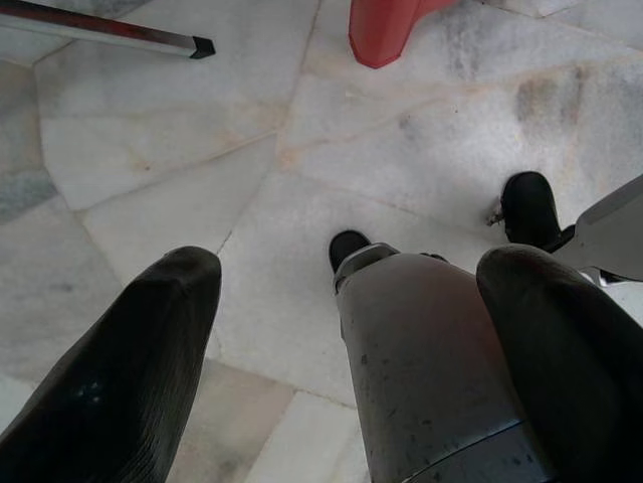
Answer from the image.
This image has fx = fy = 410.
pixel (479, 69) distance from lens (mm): 588
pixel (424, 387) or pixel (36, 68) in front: pixel (424, 387)
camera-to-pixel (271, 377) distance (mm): 631
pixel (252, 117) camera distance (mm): 601
